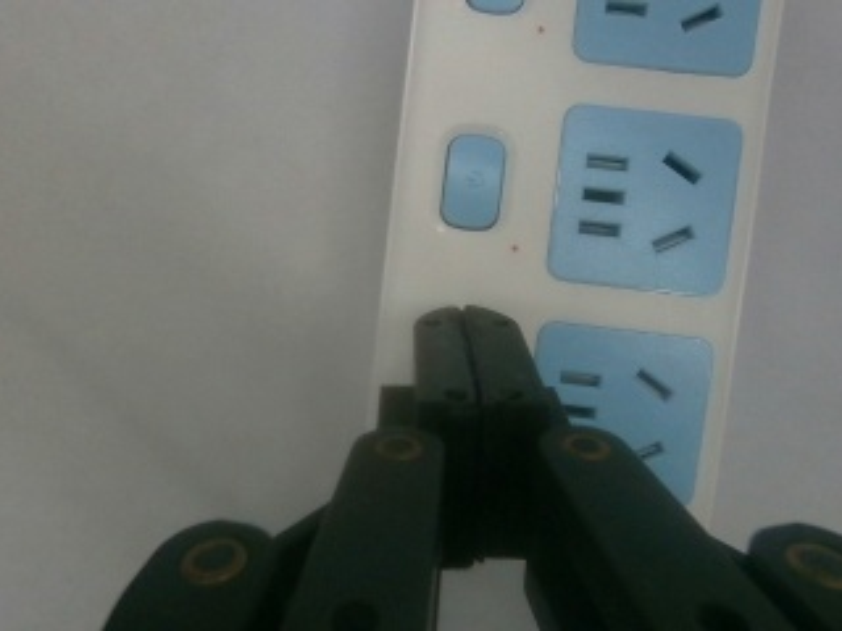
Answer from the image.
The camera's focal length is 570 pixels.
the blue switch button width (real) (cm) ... 1.1
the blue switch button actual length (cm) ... 1.8
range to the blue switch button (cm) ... 11.2
